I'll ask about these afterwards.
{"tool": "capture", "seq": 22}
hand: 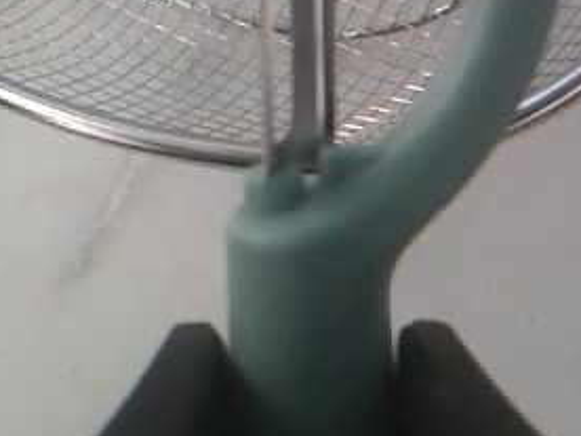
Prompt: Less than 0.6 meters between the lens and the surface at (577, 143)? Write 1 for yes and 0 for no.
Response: 1

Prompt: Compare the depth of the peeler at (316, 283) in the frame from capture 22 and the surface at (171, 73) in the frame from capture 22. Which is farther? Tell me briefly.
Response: I'd go with the surface at (171, 73) in the frame from capture 22.

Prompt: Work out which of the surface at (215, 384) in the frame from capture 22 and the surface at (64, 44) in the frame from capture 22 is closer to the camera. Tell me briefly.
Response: The surface at (215, 384) in the frame from capture 22 is closest.

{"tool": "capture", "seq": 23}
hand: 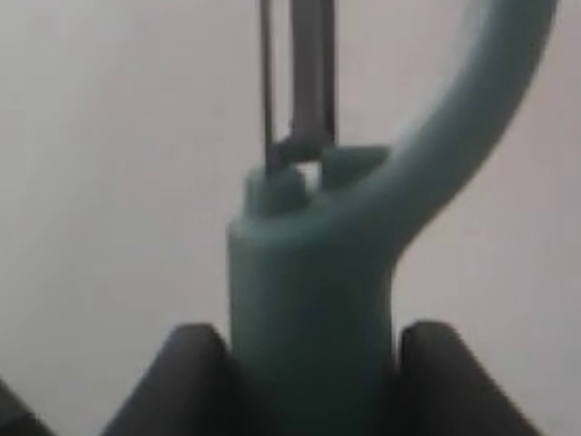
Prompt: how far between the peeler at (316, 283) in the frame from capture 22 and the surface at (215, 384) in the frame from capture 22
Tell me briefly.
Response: Around 0.014 meters, point to point.

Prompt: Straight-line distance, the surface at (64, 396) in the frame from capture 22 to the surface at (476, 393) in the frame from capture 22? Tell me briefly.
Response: Approximately 0.235 meters.

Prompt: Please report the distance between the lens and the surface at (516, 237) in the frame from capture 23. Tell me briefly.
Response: About 0.285 meters.

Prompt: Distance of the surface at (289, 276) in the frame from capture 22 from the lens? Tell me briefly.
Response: Maybe 0.105 meters.

